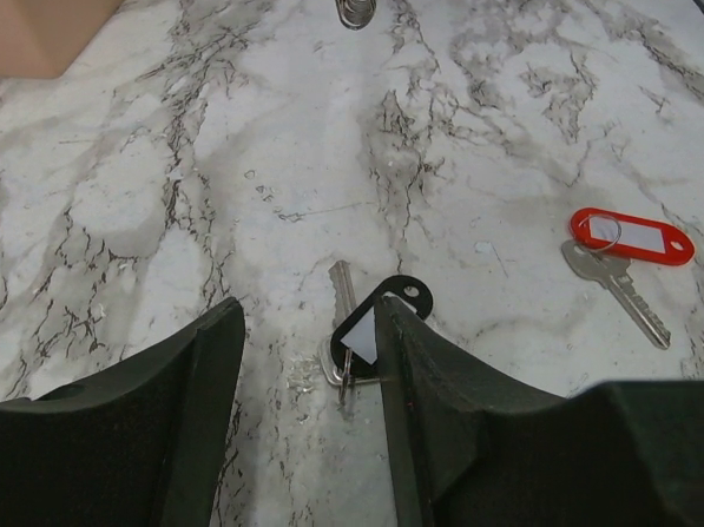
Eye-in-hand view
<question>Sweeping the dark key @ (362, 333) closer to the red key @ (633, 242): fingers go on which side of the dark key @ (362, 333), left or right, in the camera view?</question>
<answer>left</answer>
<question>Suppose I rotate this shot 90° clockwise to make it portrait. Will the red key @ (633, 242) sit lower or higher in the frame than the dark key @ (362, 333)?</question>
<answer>lower</answer>
